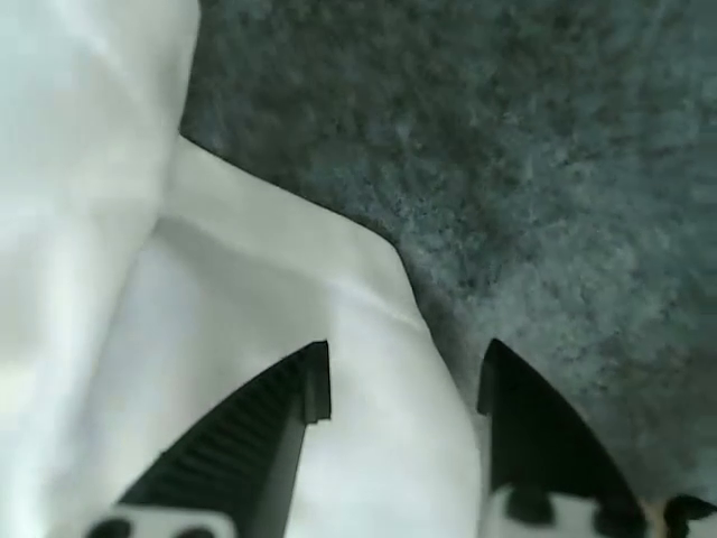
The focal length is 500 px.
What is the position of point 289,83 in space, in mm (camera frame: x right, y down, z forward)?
(-16, -44, 119)

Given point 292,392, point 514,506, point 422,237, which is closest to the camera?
point 514,506

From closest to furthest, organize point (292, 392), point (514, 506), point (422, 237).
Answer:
point (514, 506) → point (292, 392) → point (422, 237)

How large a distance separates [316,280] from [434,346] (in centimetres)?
3.9

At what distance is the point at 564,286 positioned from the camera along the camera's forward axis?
0.457ft

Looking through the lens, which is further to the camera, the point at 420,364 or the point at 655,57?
the point at 420,364

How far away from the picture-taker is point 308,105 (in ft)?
0.397

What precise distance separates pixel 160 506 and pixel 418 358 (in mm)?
84

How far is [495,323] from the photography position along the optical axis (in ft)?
0.470

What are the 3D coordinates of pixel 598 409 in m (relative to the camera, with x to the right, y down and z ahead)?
(0.074, 0.042, 0.154)

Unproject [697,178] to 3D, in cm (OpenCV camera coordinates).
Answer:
(8.6, -2.3, 12.8)

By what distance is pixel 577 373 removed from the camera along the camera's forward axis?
0.150 metres

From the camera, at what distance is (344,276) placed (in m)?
0.137

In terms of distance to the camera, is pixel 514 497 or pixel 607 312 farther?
pixel 607 312

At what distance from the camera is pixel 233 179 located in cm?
12.7

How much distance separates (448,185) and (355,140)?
0.026 meters

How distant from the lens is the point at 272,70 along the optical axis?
118 mm

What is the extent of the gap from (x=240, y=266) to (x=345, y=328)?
34 millimetres

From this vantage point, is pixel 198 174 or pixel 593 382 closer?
pixel 198 174

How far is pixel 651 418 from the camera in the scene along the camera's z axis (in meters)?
0.156

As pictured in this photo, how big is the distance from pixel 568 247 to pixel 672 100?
0.042 m

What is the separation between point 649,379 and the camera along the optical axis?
0.150 m

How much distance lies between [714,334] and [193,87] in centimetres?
15.6
